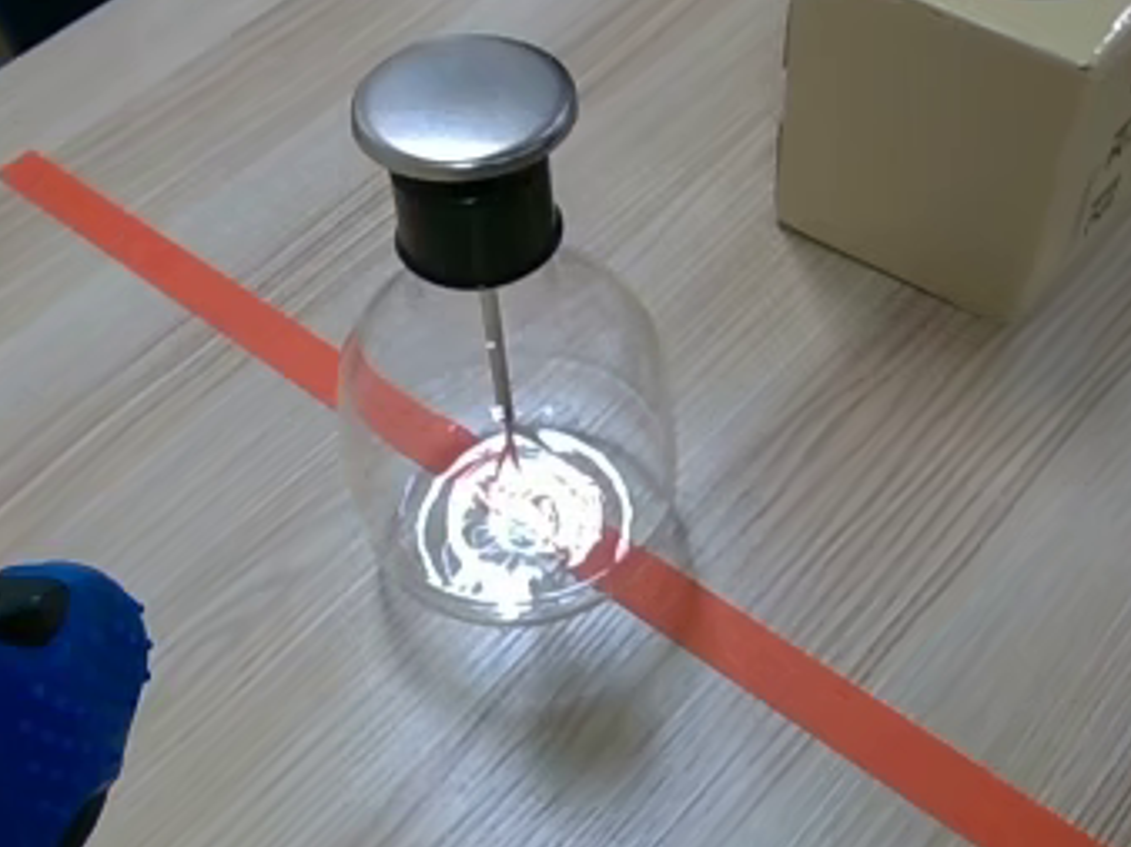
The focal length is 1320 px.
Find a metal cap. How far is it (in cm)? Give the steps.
Location: (466, 105)
Endpoints: (353, 108), (577, 108)
Apparent size = 577 - 353 = 224 px
Actual size ≈ 4.9 cm
Distance = focal length · actual size / apparent size = 1320 · 4.9 / 224 = 28.9 cm
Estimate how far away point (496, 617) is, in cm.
38.2
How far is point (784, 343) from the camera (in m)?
0.44
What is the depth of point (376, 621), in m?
0.39
